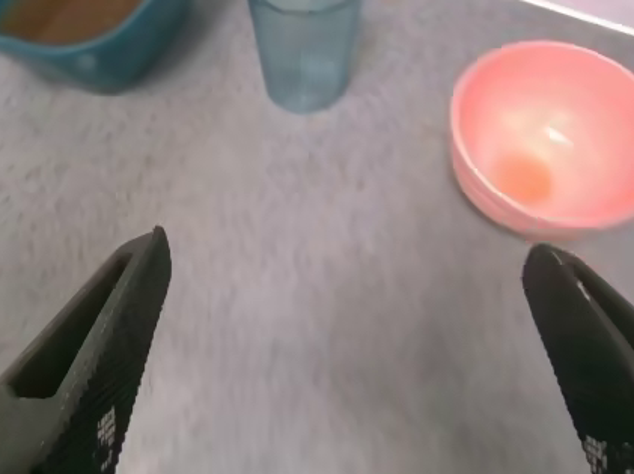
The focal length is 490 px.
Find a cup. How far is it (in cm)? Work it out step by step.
Location: (304, 48)
Edge pixels: (259, 57), (353, 57)
Apparent size = 353 - 259 = 94 px
Actual size ≈ 7.2 cm
Distance from the camera = focal length × actual size / apparent size = 490 × 7.2 / 94 = 37.5 cm
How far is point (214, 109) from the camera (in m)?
0.423
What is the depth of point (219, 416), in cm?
33.1
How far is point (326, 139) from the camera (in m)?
0.412
